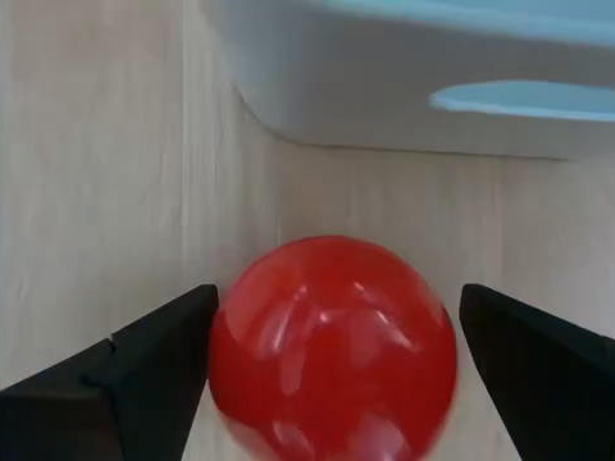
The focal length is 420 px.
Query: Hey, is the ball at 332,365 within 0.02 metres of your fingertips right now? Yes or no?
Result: no
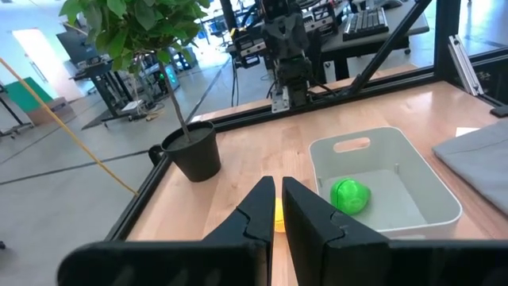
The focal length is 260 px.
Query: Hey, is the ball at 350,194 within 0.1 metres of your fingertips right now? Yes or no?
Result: no
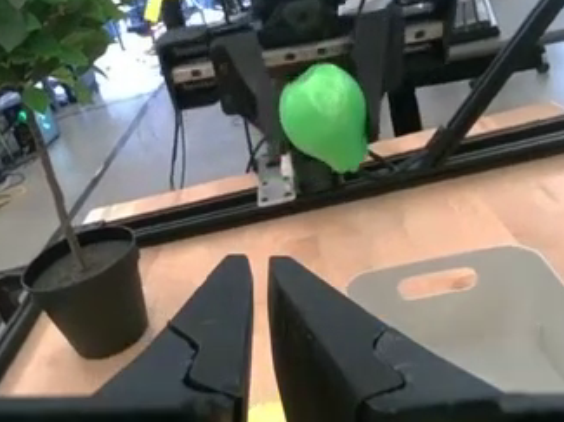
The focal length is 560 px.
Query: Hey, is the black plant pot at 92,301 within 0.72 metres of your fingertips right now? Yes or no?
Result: yes
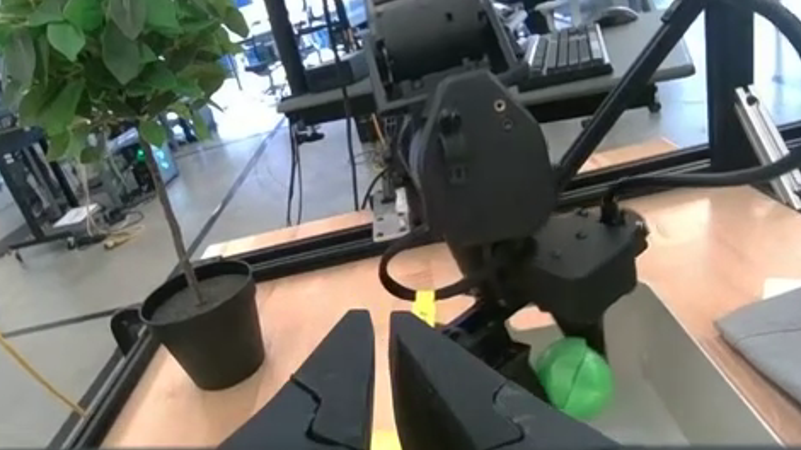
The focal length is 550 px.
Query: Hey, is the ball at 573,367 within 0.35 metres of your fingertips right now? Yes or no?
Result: yes
